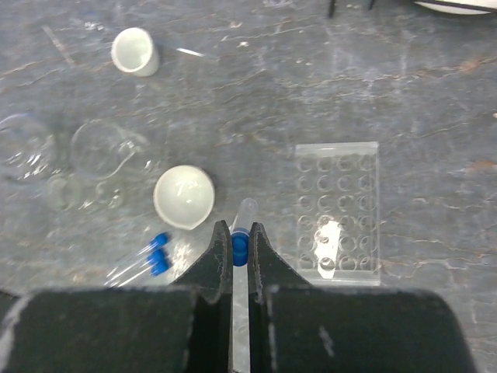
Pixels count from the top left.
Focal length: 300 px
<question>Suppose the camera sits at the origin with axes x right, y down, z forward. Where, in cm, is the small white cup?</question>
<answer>(-12.0, -14.6, 32.6)</answer>
